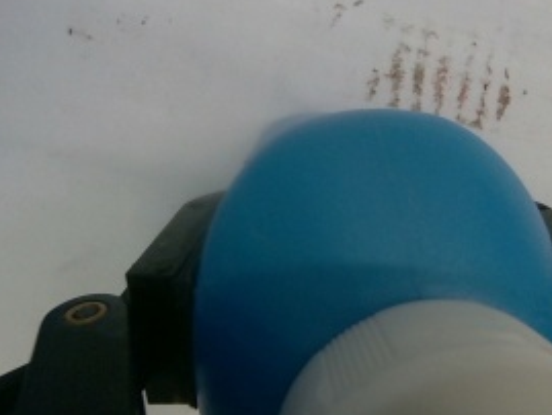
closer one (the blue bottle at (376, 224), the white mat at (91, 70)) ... the blue bottle
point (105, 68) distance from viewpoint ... 8.1 inches
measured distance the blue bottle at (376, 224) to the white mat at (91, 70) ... 7.1 inches
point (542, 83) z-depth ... 8.2 inches
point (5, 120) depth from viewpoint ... 8.2 inches
